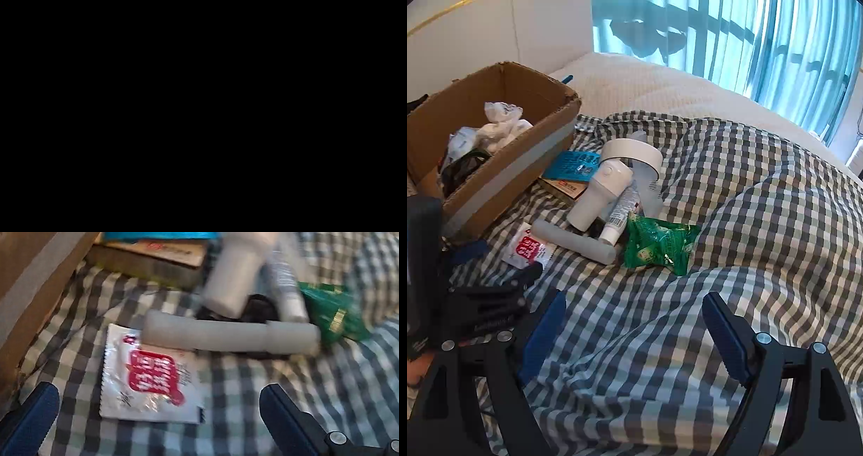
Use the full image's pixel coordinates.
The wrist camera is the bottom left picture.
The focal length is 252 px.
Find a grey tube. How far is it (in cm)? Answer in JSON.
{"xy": [229, 335], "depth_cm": 16.8}
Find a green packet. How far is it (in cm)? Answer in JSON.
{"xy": [337, 313], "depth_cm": 16.8}
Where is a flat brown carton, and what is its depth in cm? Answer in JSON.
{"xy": [152, 262], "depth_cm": 19.9}
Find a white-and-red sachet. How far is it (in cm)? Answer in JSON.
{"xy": [150, 378], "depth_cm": 15.3}
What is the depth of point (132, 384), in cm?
14.8
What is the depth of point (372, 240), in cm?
19.5
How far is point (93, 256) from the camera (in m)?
0.22
